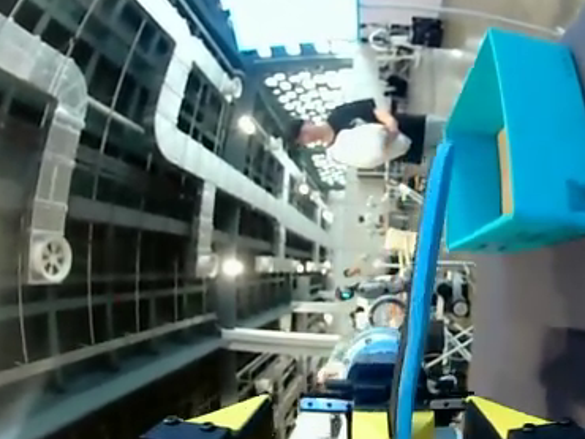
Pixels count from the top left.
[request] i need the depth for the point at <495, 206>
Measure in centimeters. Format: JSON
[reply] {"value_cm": 64.7}
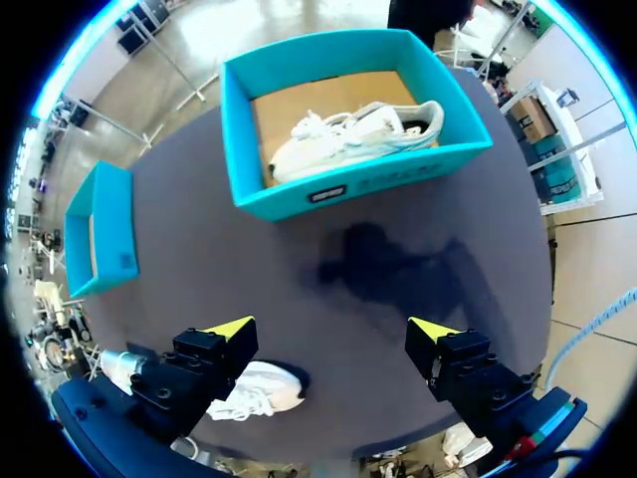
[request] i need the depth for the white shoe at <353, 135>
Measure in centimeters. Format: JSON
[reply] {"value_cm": 25.8}
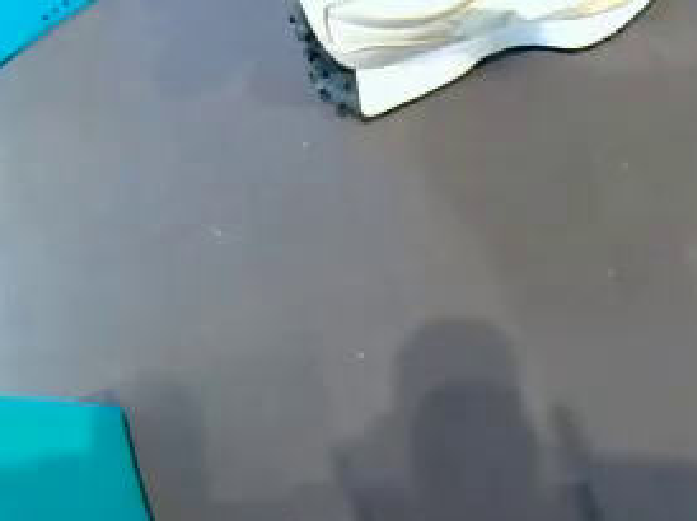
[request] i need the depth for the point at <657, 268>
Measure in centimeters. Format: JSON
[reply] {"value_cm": 28.4}
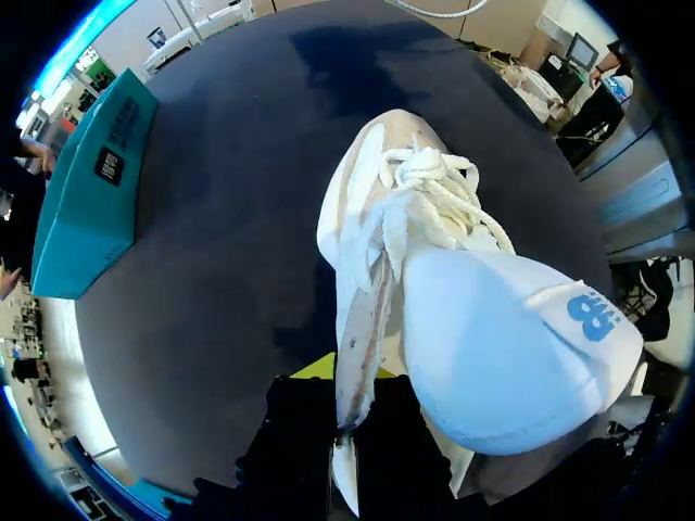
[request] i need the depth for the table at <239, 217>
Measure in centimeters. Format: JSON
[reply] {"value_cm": 20.8}
